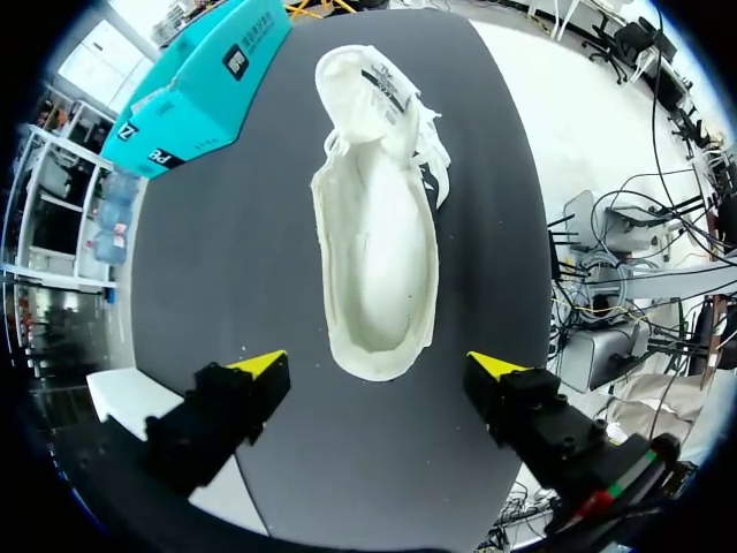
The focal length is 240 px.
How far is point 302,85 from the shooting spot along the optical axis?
28.5cm

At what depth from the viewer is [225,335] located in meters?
0.259

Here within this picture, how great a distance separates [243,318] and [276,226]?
0.384 ft

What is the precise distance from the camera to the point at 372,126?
13.2cm

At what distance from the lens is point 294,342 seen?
245 millimetres

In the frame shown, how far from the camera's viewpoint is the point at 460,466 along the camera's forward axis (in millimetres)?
204

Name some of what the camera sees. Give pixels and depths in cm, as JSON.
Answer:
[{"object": "white shoe", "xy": [381, 252], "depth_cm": 17.7}]

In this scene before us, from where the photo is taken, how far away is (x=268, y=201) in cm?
26.7

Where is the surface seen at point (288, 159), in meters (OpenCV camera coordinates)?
(-0.108, -0.140, 0.270)

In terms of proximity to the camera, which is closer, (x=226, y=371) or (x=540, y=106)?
(x=226, y=371)

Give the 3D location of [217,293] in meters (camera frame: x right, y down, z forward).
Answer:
(-0.203, 0.029, 0.266)

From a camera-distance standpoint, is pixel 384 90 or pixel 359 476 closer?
pixel 384 90

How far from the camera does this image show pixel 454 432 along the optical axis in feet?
0.693

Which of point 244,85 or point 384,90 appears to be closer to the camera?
point 384,90

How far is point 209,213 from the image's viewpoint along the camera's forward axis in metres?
0.281

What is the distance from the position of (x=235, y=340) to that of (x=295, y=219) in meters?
0.166

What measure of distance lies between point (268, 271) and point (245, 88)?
0.315m

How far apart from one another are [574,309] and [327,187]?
3.310ft
